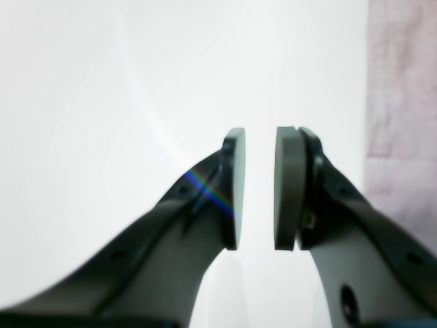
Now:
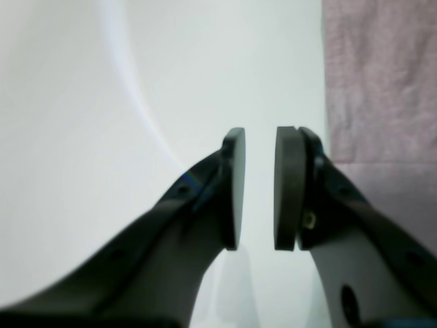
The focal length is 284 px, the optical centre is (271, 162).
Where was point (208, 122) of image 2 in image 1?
[255, 111]
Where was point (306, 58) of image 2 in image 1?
[350, 59]
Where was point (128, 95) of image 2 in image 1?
[183, 81]
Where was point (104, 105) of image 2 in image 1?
[161, 88]
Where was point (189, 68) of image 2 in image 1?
[240, 61]
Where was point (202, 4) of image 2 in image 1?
[256, 5]
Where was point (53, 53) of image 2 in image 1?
[118, 40]
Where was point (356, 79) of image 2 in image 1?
[398, 81]
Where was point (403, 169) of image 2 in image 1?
out of view
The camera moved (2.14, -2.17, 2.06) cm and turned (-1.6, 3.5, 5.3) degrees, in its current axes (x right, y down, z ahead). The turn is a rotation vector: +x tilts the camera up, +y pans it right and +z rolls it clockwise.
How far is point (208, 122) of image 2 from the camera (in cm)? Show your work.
Match in image 1: (255, 111)
Lens distortion: small
With the camera's turn undone = (255, 111) rotated by (1.6, -3.5, -5.3) degrees = (232, 105)
Shift in x = 232 − 208 = 24 px
Pixels from centre = 232 − 271 = -39 px
Depth = (focal length × move right − pixels from centre × move ahead) ÷ shift = (284 × 2.14 − (-39) × 2.06) ÷ 24 = (607.76 − (-80.34)) ÷ 24 = 688.1 ÷ 24 = 28.7 cm
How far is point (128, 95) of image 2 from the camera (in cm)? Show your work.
Match in image 1: (183, 81)
Lens distortion: small
With the camera's turn undone = (183, 81) rotated by (1.6, -3.5, -5.3) degrees = (155, 80)
Shift in x = 155 − 128 = 27 px
Pixels from centre = 155 − 271 = -116 px
Depth = (focal length × move right − pixels from centre × move ahead) ÷ shift = (284 × 2.14 − (-116) × 2.06) ÷ 27 = (607.76 − (-238.96)) ÷ 27 = 846.72 ÷ 27 = 31.4 cm
